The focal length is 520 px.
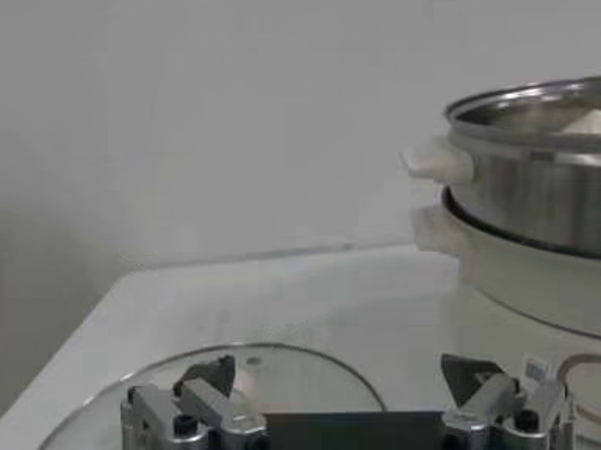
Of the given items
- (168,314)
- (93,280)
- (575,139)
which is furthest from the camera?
(93,280)

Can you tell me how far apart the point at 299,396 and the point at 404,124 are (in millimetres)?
398

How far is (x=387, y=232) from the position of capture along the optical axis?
739mm

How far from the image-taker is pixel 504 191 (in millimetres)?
336

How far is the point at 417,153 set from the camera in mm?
400

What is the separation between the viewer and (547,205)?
0.312 m

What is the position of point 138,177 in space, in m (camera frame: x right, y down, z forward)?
(-0.226, -0.066, 0.727)

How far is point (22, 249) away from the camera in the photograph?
0.771 meters

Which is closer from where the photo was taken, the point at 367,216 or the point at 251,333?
the point at 251,333

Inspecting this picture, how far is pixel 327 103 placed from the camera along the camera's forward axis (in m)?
0.683

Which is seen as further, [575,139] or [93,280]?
[93,280]

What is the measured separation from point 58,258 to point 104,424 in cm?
40.3

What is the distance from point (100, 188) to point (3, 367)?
375 millimetres

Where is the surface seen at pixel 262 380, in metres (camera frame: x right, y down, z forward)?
(-0.035, 0.143, 0.469)

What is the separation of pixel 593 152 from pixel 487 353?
0.591 ft

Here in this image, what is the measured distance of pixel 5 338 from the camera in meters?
0.827

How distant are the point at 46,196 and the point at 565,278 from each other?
68.3 cm

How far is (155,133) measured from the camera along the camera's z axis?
70.5 cm

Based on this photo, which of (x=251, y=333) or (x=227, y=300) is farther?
(x=227, y=300)

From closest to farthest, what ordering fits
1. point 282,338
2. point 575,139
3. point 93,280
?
1. point 575,139
2. point 282,338
3. point 93,280

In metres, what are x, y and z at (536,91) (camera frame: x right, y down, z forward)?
(0.224, -0.127, 0.492)

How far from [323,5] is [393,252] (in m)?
0.332

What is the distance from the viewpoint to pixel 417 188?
0.715 metres
